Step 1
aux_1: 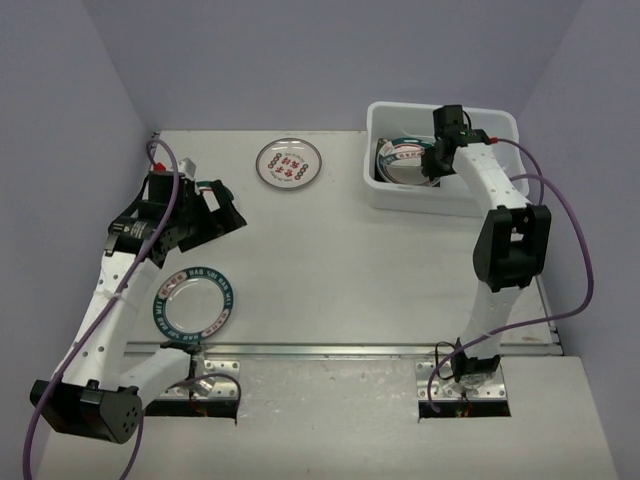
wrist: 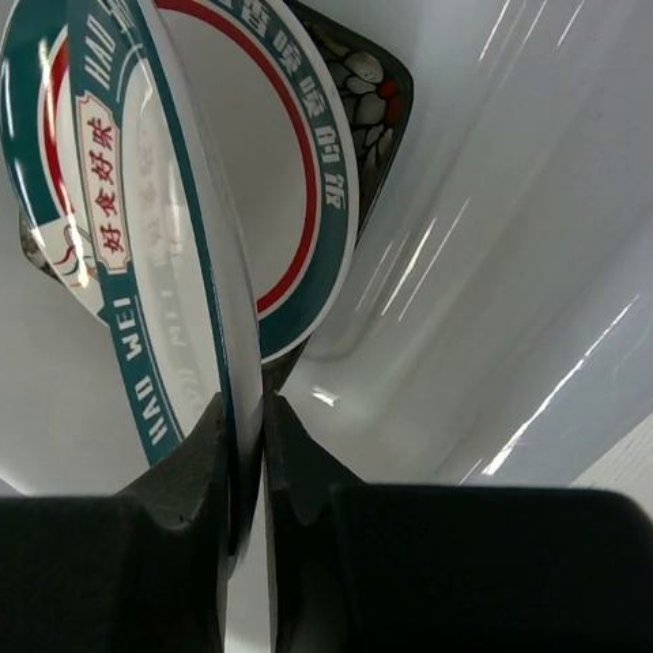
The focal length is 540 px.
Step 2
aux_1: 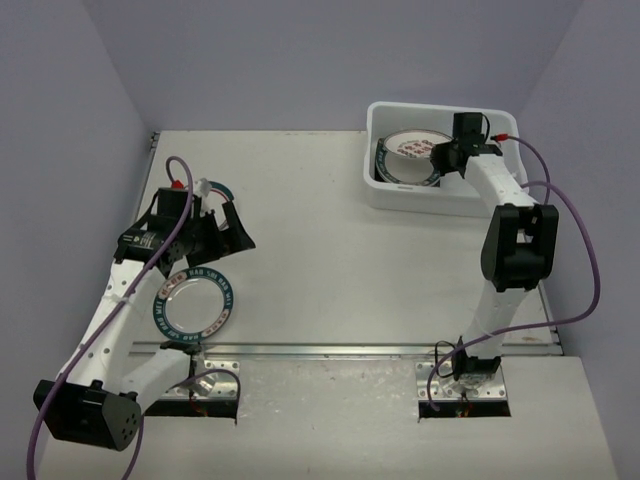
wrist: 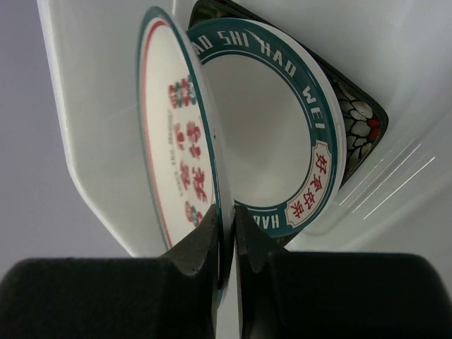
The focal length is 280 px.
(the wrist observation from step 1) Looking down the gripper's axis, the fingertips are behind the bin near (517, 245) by 10 centimeters.
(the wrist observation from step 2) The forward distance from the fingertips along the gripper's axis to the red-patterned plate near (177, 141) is 7 centimeters.
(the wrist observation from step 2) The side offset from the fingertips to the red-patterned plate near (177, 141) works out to 4 centimeters left.
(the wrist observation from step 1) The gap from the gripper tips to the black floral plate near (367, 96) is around 14 centimeters.
